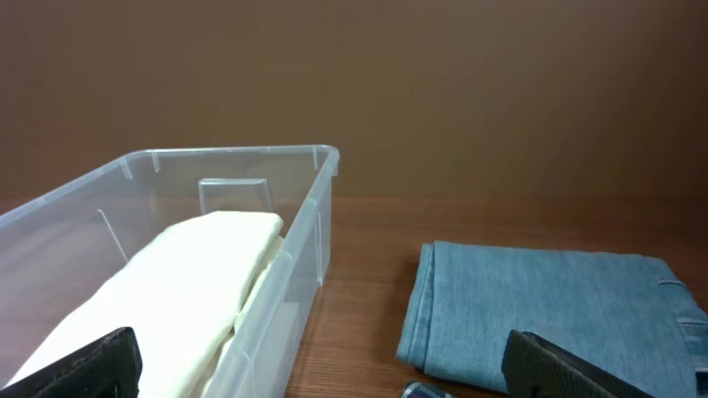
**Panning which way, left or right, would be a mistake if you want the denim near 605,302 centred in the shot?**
Left.

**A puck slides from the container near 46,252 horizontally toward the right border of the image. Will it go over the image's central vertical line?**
Yes.

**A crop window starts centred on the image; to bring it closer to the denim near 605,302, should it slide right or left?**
Right.

